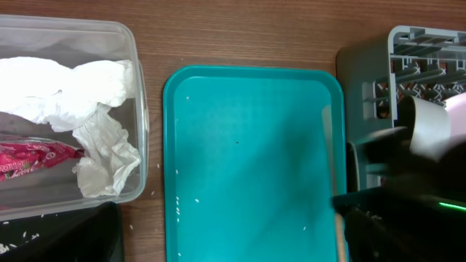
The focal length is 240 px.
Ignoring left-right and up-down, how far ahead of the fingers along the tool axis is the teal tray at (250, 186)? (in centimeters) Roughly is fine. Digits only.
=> 23
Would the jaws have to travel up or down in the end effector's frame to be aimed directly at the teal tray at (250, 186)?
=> down
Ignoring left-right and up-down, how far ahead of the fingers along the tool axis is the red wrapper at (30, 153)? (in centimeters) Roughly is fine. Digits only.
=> 14
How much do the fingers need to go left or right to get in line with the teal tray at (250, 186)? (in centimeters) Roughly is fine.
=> right by 3
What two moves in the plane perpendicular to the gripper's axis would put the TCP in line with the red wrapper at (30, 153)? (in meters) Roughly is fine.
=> left by 0.21 and down by 0.05
